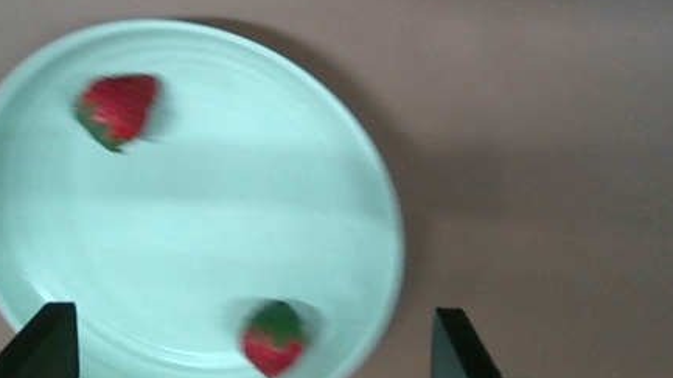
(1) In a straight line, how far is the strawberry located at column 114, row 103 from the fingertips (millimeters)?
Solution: It measures 125 millimeters.
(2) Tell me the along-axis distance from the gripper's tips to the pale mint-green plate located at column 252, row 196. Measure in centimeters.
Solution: Estimated 11.7 centimeters.
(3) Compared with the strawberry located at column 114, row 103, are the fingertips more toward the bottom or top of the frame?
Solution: The fingertips are closer to the bottom edge than the strawberry located at column 114, row 103.
